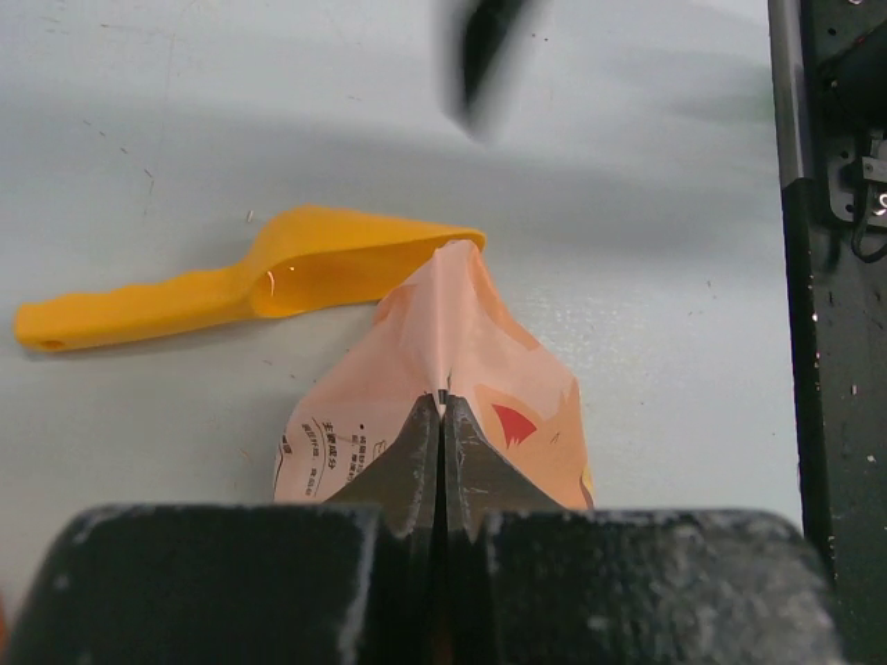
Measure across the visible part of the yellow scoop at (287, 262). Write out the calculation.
True span ≈ 22.1 cm
Edge pixels: (18, 312), (470, 229)
Span in pixels = √((470 − 18)² + (312 − 229)²) = 460 px
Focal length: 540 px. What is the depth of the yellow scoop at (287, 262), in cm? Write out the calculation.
Depth = focal length × true span ÷ span in pixels = 540 × 22.1 ÷ 460 = 25.9 cm
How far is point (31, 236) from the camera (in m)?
0.29
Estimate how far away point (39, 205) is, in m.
0.29
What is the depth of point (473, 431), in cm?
11.6
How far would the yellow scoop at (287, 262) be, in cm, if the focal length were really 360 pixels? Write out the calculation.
Depth = focal length × true span ÷ span in pixels = 360 × 22.1 ÷ 460 = 17.3 cm
